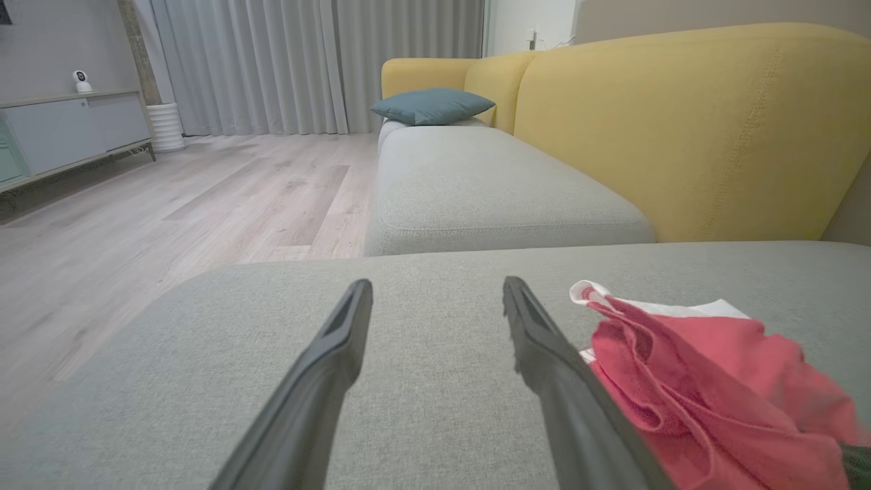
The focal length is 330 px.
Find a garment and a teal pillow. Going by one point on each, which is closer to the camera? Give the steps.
Garment: at (708, 387), depth ≈ 14.8 cm
Teal pillow: at (432, 106), depth ≈ 155.5 cm
Comparison: 14.8 < 155.5
Answer: garment
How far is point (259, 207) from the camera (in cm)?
158.1
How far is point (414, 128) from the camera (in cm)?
140.2
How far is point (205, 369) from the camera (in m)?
0.26
